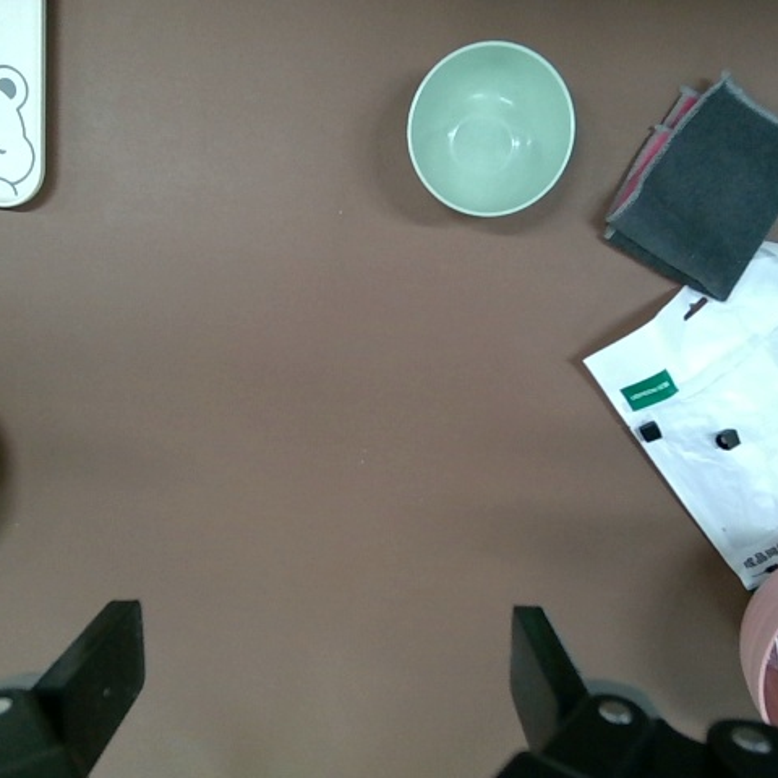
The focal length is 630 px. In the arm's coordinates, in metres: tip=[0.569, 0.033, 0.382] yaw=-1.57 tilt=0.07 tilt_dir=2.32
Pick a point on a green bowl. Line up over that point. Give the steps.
Green bowl: at (490, 130)
Spot straight below the gripper: (379, 387)
Error right in the image ~ 0.089 m
Error up in the image ~ 0.208 m
Image right, in the arm's axes = (cos(yaw), sin(yaw)) = (cos(-1.57), sin(-1.57)) = (0.001, -1.000)
Image up, in the arm's axes = (-sin(yaw), cos(yaw)) = (1.000, 0.001)
Move = error right * image right + error up * image up = 0.089 * (0.001, -1.000) + 0.208 * (1.000, 0.001) = (0.208, -0.089) m
New position = tip + move = (0.569, 0.033) + (0.208, -0.089) = (0.777, -0.056) m
Length of the move = sqrt(0.208**2 + (-0.089)**2) = 0.226 m
Already lined up (within 0.02 m)? 0.226 >= 0.02, so no
